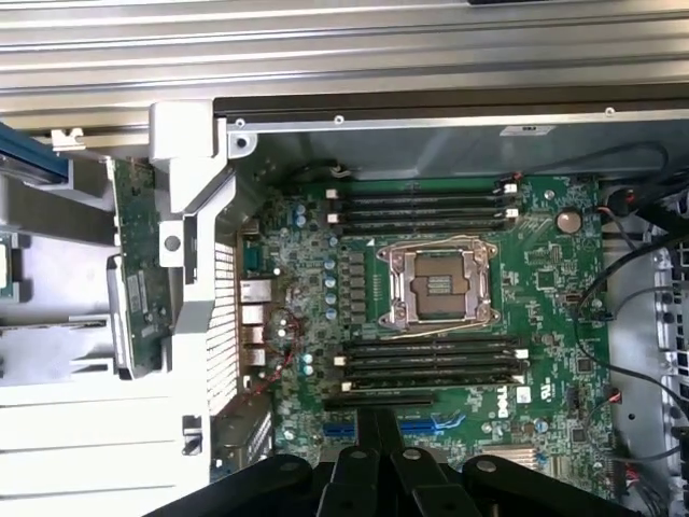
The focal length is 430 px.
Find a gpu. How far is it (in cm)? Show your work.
Location: (135, 269)
Edges: (135, 163), (154, 369)
Apparent span = sqrt((154 - 135)^2 + (369 - 163)^2) = 207 px
Real span: about 15.7 cm
Depth = focal length * real span / apparent span = 430 * 15.7 / 207 = 32.6 cm
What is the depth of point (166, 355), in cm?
33.2
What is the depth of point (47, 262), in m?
0.371
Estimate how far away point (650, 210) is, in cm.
36.4
